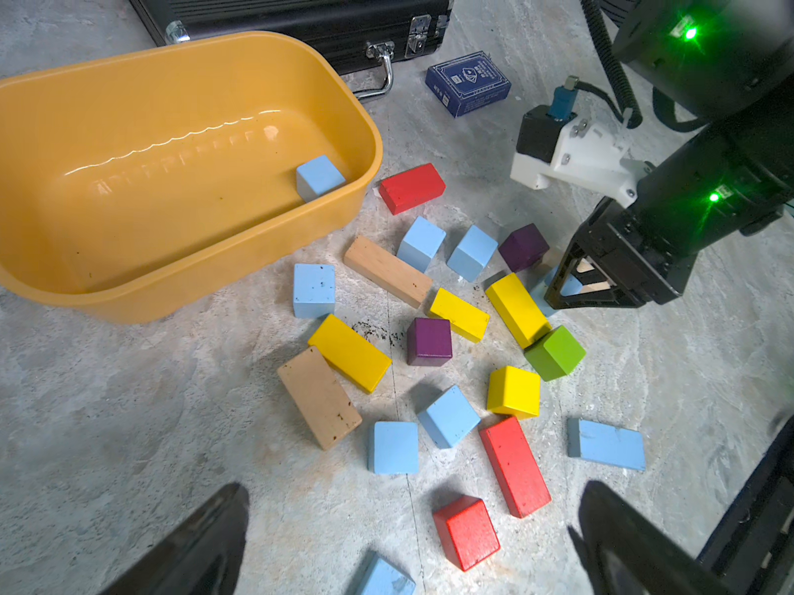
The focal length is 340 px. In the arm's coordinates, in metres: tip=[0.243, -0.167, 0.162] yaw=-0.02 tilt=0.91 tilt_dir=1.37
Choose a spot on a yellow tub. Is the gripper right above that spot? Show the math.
Yellow tub: pixel (119, 166)
Going straight down, the gripper lands at: (363, 474)
Gap right in the picture ≈ -0.208 m
Gap up in the picture ≈ 0.211 m
Picture right, in the arm's axes = (cos(yaw), sin(yaw)) = (cos(-0.02), sin(-0.02)) = (1.000, -0.020)
Picture up, in the arm's axes = (-sin(yaw), cos(yaw)) = (0.020, 1.000)
Move = gap right × picture right + gap up × picture up = -0.208 × (1.000, -0.020) + 0.211 × (0.020, 1.000) = (-0.204, 0.215) m
New position = tip + move = (0.243, -0.167) + (-0.204, 0.215) = (0.039, 0.048) m
Distance to move = √((-0.204)² + 0.215²) = 0.296 m
Lined up (within 0.02 m)? 0.296 ≥ 0.02, so no
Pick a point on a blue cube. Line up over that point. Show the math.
Blue cube: pixel (424, 238)
Going straight down, the gripper lands at: (363, 474)
Gap right in the picture ≈ 0.039 m
Gap up in the picture ≈ 0.169 m
Picture right, in the arm's axes = (cos(yaw), sin(yaw)) = (cos(-0.02), sin(-0.02)) = (1.000, -0.020)
Picture up, in the arm's axes = (-sin(yaw), cos(yaw)) = (0.020, 1.000)
Move = gap right × picture right + gap up × picture up = 0.039 × (1.000, -0.020) + 0.169 × (0.020, 1.000) = (0.042, 0.168) m
New position = tip + move = (0.243, -0.167) + (0.042, 0.168) = (0.285, 0.001) m
Distance to move = √(0.042² + 0.168²) = 0.173 m
Lined up before the move (within 0.02 m)? 0.173 ≥ 0.02, so no
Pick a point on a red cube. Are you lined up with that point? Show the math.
Red cube: pixel (526, 494)
Going straight down, the gripper lands at: (363, 474)
Gap right in the picture ≈ 0.117 m
Gap up in the picture ≈ -0.014 m
Picture right, in the arm's axes = (cos(yaw), sin(yaw)) = (cos(-0.02), sin(-0.02)) = (1.000, -0.020)
Picture up, in the arm's axes = (-sin(yaw), cos(yaw)) = (0.020, 1.000)
Move = gap right × picture right + gap up × picture up = 0.117 × (1.000, -0.020) + (-0.014) × (0.020, 1.000) = (0.117, -0.016) m
New position = tip + move = (0.243, -0.167) + (0.117, -0.016) = (0.360, -0.183) m
Distance to move = √(0.117² + (-0.016)²) = 0.118 m
Lined up (within 0.02 m)? 0.118 ≥ 0.02, so no
